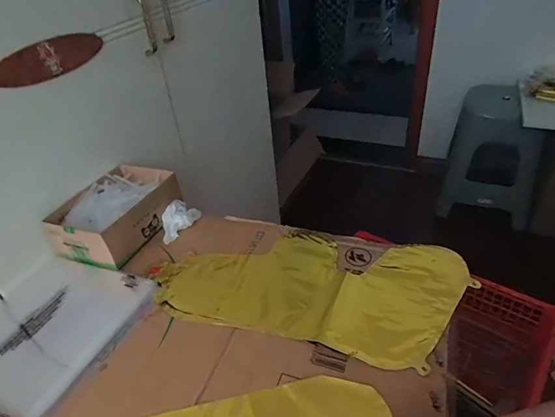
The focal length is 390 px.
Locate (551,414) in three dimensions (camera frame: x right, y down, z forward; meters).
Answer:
(0.227, 0.171, 0.325)

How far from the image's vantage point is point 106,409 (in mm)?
417

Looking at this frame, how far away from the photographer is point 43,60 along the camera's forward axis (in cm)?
55.7

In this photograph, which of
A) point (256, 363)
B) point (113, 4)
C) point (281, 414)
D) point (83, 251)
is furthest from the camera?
point (113, 4)

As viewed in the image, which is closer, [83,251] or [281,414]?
[281,414]

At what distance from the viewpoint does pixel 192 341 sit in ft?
1.562

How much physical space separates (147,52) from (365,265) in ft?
1.860

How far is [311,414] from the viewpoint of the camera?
0.398 m

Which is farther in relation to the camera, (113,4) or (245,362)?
(113,4)

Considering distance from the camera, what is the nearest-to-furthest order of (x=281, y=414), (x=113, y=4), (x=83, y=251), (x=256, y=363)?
(x=281, y=414), (x=256, y=363), (x=83, y=251), (x=113, y=4)

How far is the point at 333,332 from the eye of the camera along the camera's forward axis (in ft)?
1.533

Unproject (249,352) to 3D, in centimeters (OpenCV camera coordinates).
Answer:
(-3.3, 16.9, 46.0)

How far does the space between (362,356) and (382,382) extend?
34 mm

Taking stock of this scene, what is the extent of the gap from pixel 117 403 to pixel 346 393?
0.246 m

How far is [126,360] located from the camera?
456 mm

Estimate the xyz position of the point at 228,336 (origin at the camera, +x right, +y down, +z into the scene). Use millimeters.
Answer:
(-59, 157, 480)

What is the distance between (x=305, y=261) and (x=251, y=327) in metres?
0.123

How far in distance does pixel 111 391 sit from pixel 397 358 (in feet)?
1.050

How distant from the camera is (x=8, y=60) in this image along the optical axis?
1.685ft

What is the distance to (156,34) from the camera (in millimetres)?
793

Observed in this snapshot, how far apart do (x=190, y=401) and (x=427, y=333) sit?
0.921 ft

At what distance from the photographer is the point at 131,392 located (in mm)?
429

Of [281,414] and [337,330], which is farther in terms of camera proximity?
[337,330]
